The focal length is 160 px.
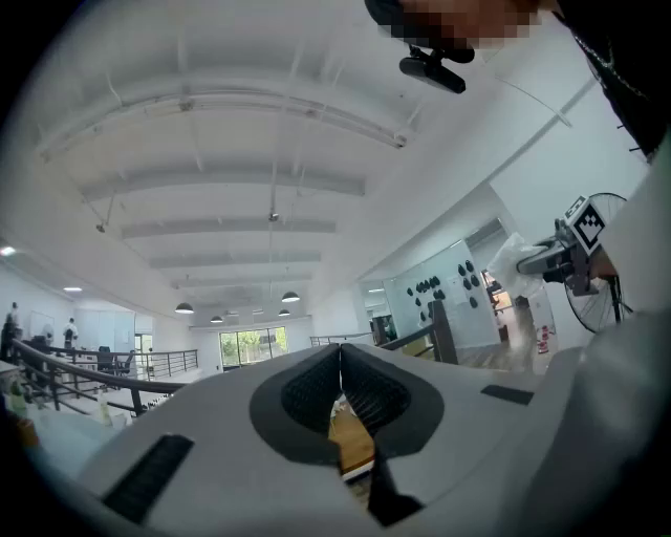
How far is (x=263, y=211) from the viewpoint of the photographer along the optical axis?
9.892 feet

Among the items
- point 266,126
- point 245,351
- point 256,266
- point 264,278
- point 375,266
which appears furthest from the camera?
point 245,351

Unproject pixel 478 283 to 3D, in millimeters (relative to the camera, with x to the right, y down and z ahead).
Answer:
(2916, 333, 2646)

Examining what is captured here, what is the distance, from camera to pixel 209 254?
3.719 m

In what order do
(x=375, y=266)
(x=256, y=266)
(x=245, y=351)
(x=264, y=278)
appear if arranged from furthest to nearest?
(x=245, y=351) > (x=264, y=278) > (x=256, y=266) > (x=375, y=266)

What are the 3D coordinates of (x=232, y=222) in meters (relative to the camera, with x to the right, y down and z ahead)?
(-2.313, -0.984, 3.036)

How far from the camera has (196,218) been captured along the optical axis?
2562 mm

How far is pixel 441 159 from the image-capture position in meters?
1.454

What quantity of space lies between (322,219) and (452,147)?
2.954 metres

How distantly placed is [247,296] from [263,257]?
3.058m

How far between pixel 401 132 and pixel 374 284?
159.29 inches

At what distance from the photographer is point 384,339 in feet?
9.152

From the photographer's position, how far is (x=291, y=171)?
2.287m

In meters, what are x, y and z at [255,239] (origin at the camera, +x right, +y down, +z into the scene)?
(-2.110, -0.718, 3.758)

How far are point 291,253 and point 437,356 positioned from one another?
176.43 inches

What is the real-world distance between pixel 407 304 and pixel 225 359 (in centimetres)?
804.5

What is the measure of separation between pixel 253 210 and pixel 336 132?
214.4 cm

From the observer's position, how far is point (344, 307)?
4.507m

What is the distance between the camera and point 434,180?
159.7 cm

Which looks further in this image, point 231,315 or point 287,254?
point 231,315

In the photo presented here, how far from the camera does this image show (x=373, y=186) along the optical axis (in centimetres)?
266.3

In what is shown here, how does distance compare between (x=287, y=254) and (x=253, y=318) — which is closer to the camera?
(x=287, y=254)

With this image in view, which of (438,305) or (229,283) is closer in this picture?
(438,305)
